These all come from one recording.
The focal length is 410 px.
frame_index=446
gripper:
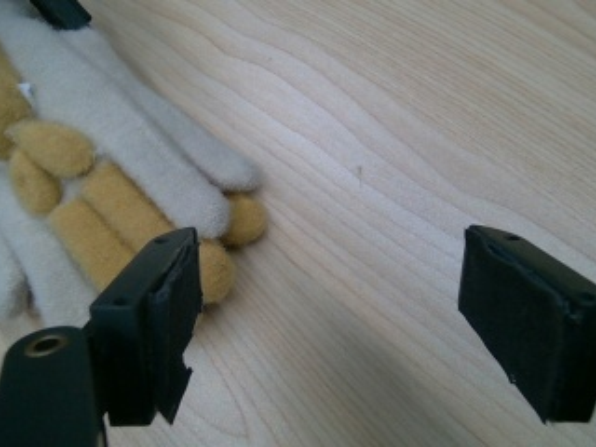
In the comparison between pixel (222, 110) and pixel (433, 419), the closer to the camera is pixel (433, 419).
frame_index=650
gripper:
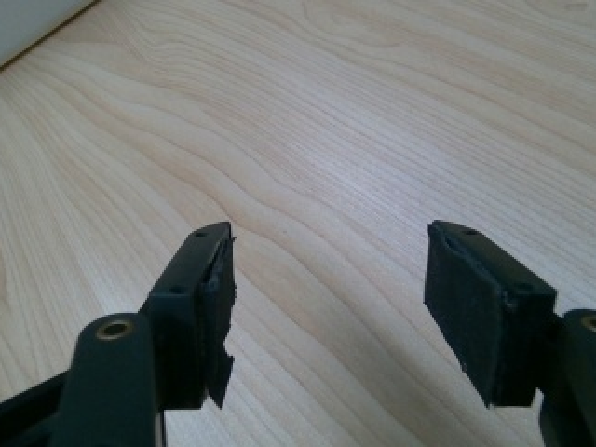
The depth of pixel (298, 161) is 19.2 cm.
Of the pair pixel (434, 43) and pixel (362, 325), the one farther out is pixel (434, 43).
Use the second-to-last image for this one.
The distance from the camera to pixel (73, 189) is 14.8 cm.
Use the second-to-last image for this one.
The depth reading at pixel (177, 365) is 7.7 cm.
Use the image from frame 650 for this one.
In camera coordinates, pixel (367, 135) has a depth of 19.1 cm.
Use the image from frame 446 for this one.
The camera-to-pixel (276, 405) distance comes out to 14.0 cm.
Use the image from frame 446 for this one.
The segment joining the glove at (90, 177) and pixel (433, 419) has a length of 14.6 cm.
